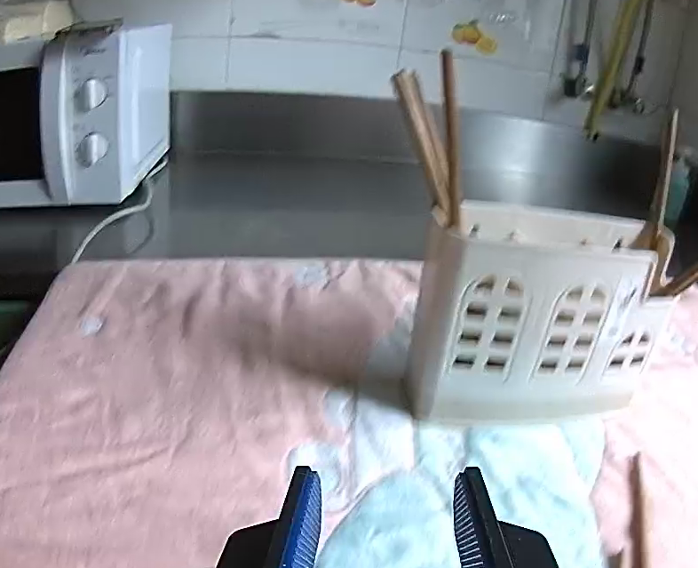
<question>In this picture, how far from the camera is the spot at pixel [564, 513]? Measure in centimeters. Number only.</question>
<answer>30.2</answer>
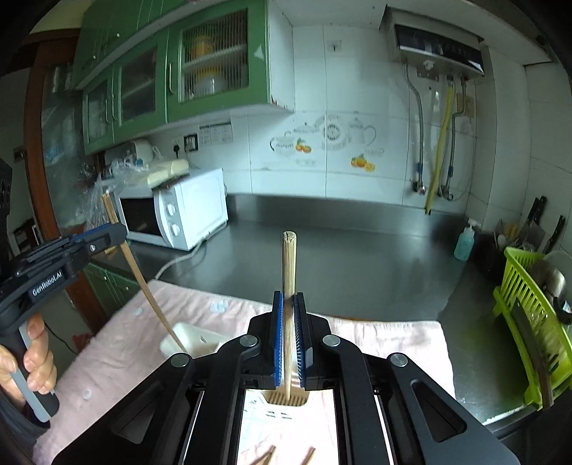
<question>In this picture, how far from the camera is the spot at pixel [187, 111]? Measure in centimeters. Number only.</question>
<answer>54.5</answer>
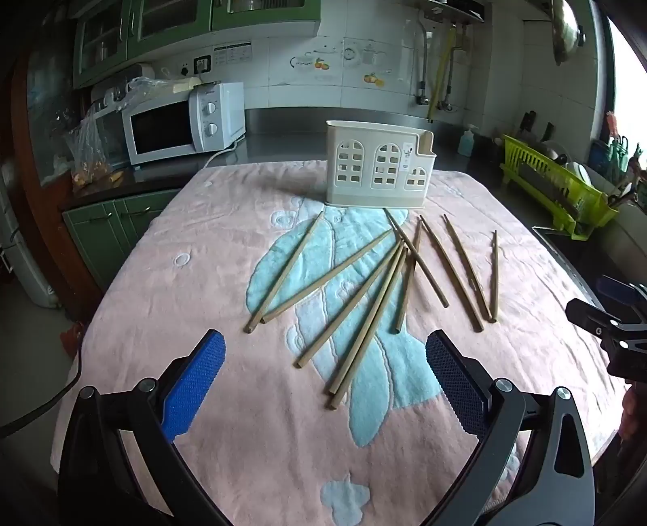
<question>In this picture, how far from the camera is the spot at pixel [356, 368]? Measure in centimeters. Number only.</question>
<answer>20.8</answer>
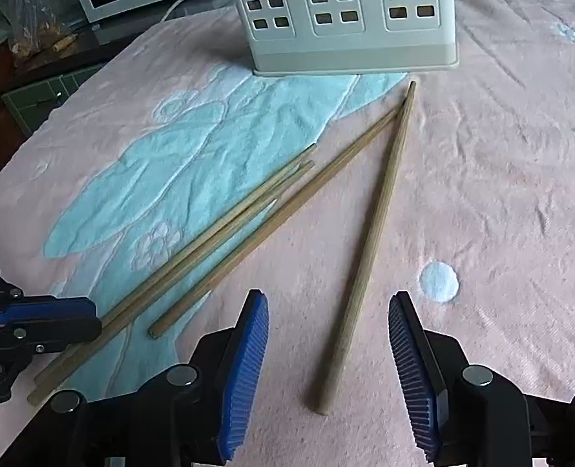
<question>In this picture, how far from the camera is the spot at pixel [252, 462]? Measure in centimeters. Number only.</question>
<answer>14.9</answer>
